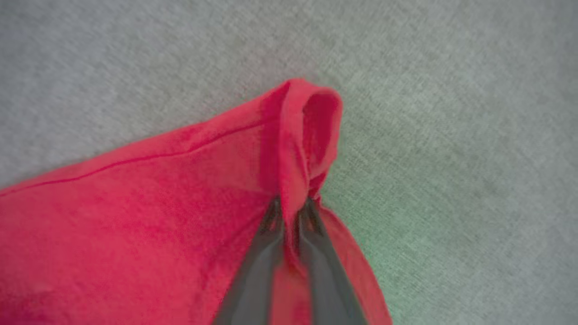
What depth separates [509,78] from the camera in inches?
4.35

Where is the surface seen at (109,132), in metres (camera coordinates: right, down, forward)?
(-0.068, -0.012, 0.083)

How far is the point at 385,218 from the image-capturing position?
0.10 meters

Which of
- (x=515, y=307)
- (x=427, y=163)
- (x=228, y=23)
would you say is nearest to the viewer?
(x=228, y=23)

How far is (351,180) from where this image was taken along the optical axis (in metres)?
0.10

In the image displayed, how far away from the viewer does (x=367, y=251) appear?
0.10 metres

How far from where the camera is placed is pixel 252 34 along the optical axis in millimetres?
86

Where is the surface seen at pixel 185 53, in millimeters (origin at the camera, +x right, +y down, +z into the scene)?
(-39, -41, 82)

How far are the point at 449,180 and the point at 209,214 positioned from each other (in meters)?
0.11

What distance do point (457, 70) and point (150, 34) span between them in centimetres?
13.3

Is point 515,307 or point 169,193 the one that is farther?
point 515,307

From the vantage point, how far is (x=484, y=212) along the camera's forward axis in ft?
0.38

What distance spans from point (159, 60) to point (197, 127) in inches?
1.10

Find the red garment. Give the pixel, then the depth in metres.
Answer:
[136,212], 0.089 metres

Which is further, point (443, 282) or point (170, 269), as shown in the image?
point (443, 282)

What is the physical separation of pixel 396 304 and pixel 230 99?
0.13 meters

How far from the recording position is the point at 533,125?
0.381ft

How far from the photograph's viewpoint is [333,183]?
0.10m
